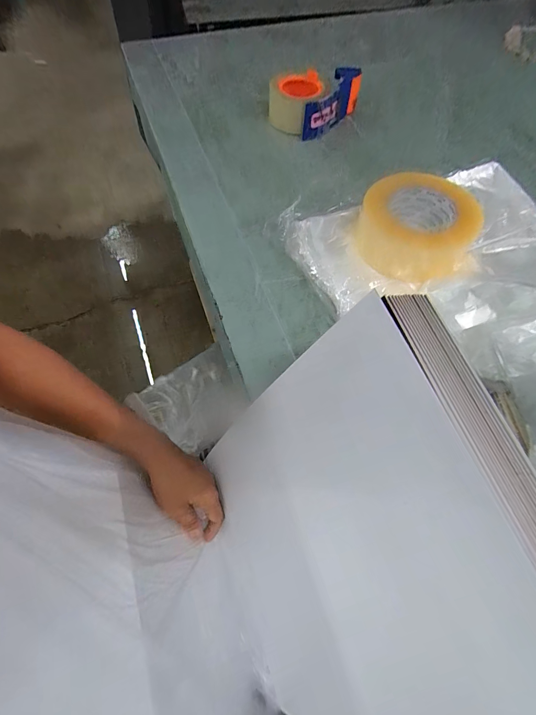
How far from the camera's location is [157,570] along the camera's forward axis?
0.319m

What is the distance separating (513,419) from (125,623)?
0.393 m

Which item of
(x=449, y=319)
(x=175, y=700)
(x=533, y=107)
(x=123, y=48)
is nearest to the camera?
(x=175, y=700)

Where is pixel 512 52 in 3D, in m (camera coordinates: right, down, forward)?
(0.588, -0.733, 0.809)

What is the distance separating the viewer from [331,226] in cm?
44.0

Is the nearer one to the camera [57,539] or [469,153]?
[57,539]

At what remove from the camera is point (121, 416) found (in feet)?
1.132

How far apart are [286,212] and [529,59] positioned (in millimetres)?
852

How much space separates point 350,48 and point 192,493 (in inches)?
41.91

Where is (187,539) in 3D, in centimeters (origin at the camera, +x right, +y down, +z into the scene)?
(-9.1, 20.4, 37.7)

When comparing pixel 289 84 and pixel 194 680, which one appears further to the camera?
pixel 289 84

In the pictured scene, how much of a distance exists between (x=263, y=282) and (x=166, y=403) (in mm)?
193

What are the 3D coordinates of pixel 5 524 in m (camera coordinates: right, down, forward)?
(-0.139, 0.088, 0.178)

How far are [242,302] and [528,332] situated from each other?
29.1 cm

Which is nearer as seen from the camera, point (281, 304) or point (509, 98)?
point (281, 304)

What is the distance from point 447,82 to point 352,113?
256 millimetres

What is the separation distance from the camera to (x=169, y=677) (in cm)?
27.2

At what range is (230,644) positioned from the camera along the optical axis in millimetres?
330

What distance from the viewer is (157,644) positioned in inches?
10.92

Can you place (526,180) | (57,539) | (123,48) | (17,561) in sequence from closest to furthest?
(17,561) → (57,539) → (526,180) → (123,48)

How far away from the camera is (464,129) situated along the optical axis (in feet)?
2.052

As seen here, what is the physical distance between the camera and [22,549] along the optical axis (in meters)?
0.185

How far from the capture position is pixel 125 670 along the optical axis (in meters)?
0.232
